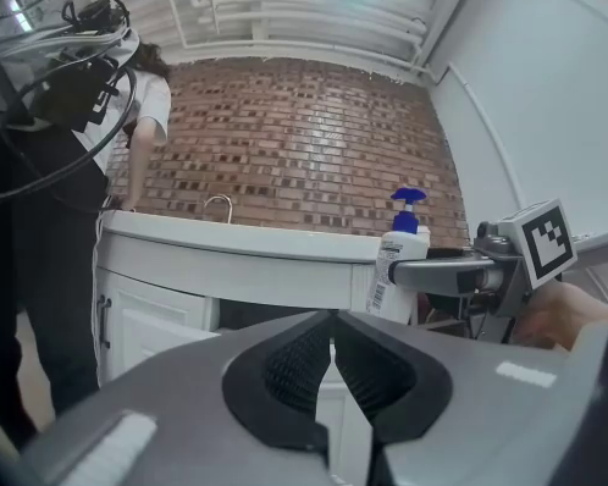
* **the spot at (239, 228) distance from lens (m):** 0.344
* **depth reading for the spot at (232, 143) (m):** 0.942
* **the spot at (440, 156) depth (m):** 0.994
